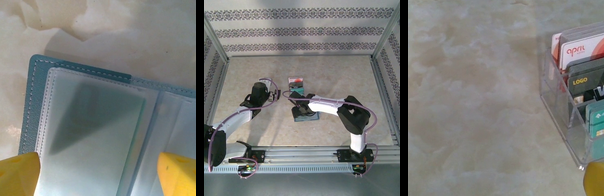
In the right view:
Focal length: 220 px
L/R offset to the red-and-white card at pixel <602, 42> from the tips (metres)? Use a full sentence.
Seen from the wrist camera, the red-and-white card at pixel <602, 42> is offset from the fingertips by 0.124 m right.
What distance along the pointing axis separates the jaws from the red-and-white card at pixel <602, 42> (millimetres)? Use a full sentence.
In the gripper's forward direction, the gap from the tips to the red-and-white card at pixel <602, 42> measures 145 mm.
